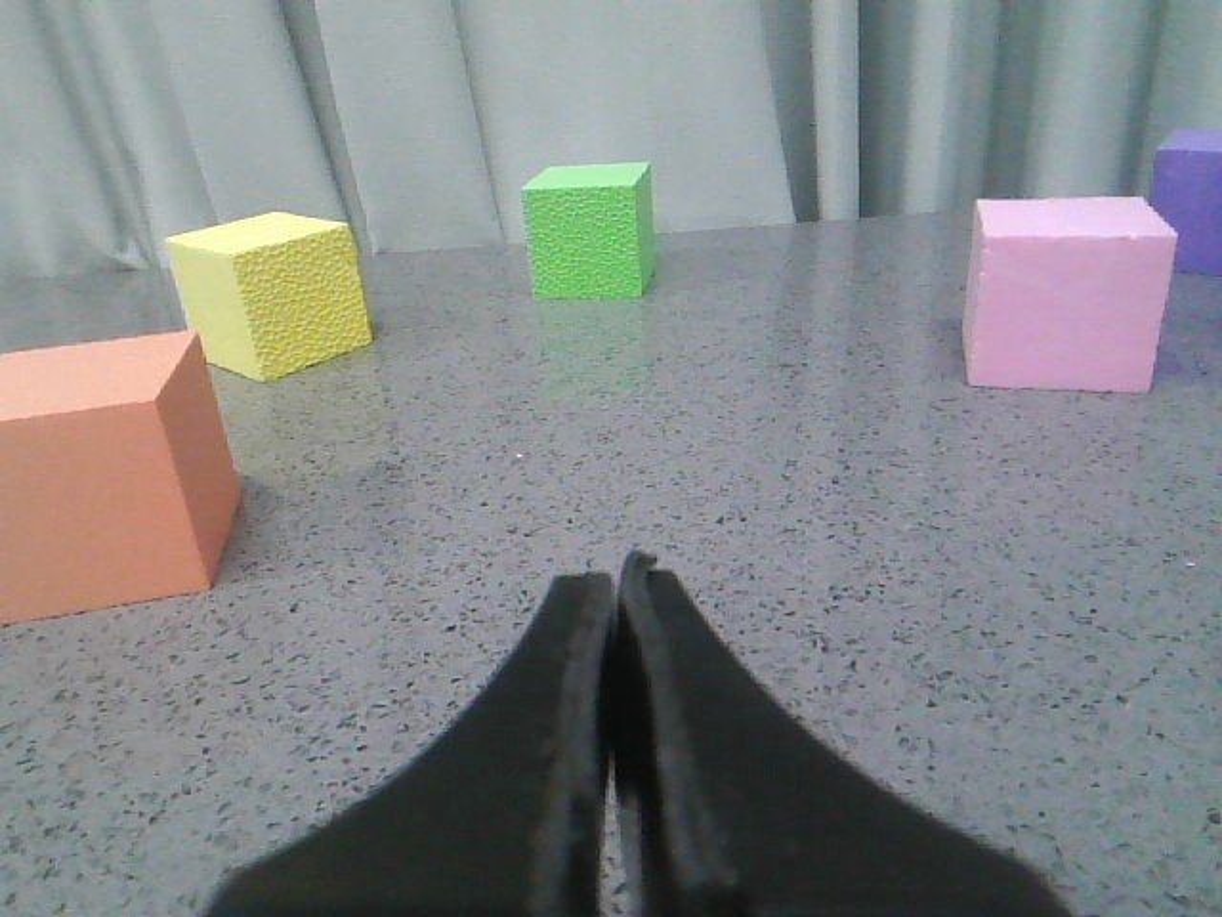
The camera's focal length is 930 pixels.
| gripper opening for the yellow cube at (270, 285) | 3.3 in |
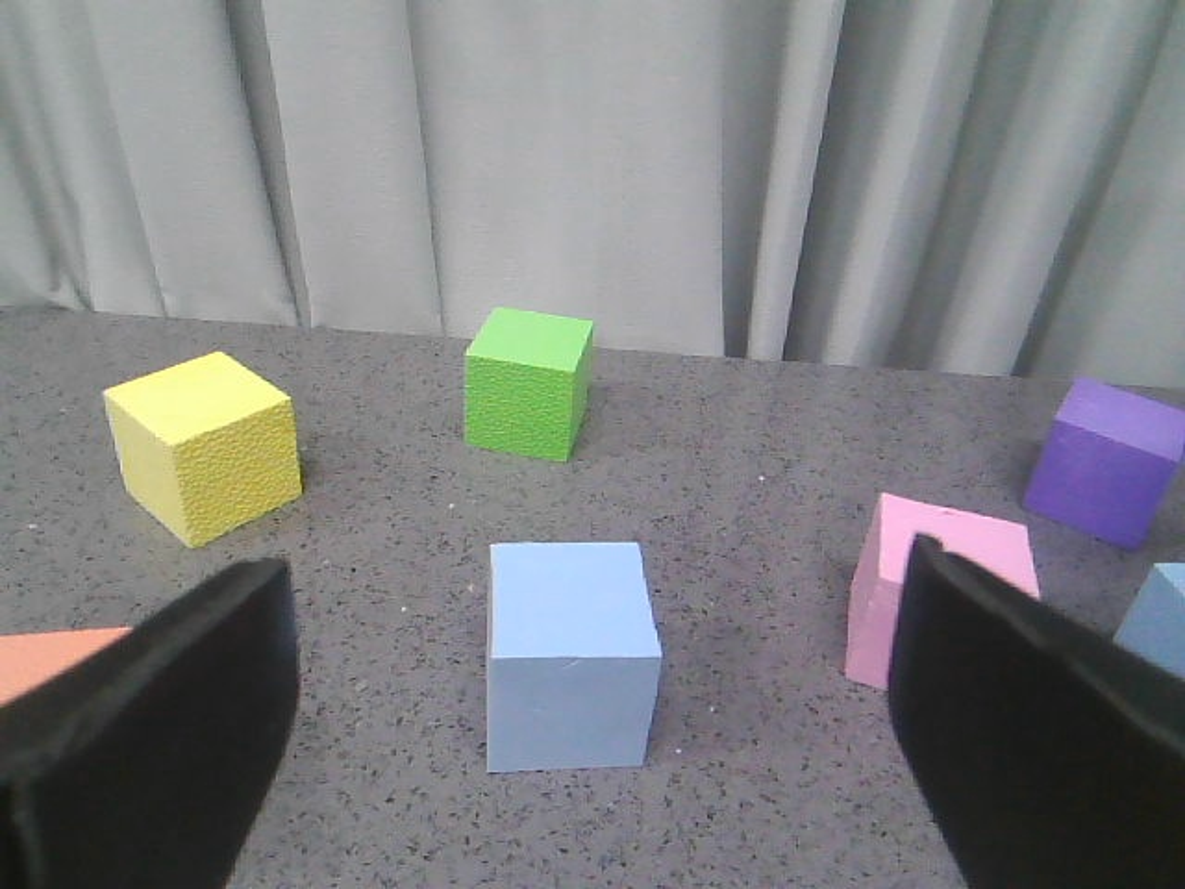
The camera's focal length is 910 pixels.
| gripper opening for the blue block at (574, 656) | 2.3 in |
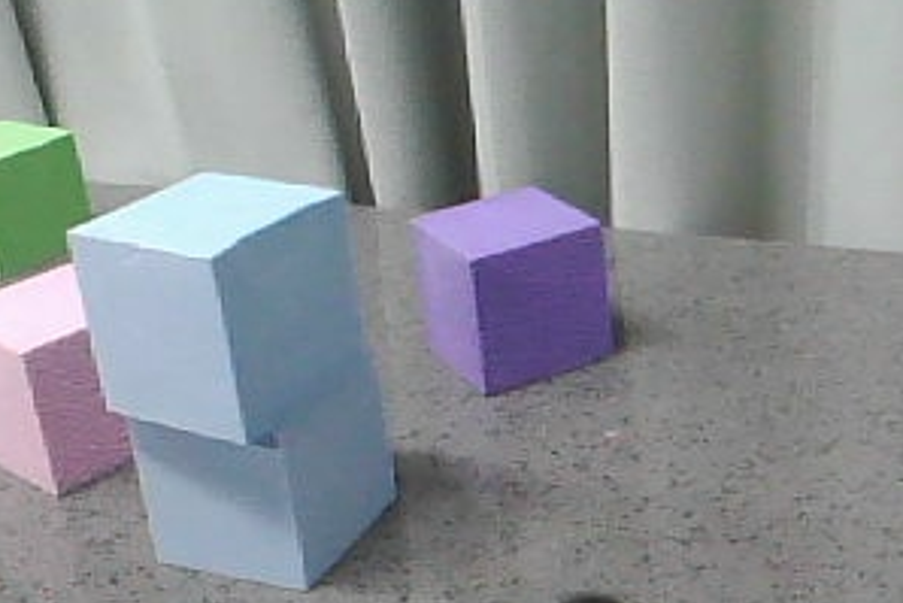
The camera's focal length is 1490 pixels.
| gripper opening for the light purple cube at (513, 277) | 3.0 in |
